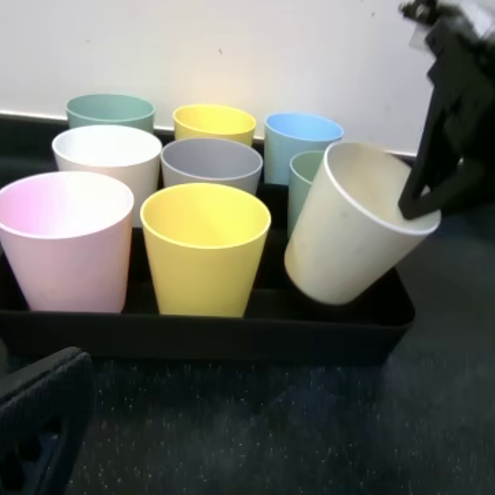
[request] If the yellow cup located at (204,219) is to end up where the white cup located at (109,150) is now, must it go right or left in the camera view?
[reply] Left
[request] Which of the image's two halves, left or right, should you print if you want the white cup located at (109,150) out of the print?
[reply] Right
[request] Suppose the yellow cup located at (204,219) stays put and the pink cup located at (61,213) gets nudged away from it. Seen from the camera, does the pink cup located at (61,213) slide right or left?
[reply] Left
